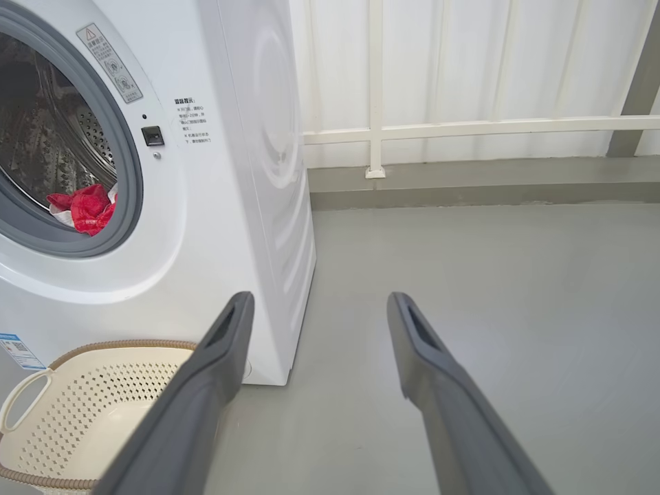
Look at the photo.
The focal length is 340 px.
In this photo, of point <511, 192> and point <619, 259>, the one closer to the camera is point <619, 259>.
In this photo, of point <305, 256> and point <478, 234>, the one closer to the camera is point <305, 256>.
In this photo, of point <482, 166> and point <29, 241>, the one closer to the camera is point <29, 241>.
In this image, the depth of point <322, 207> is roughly 131.7 cm.
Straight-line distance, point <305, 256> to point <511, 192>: 80.5 cm.
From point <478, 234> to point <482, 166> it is 41.7 cm.
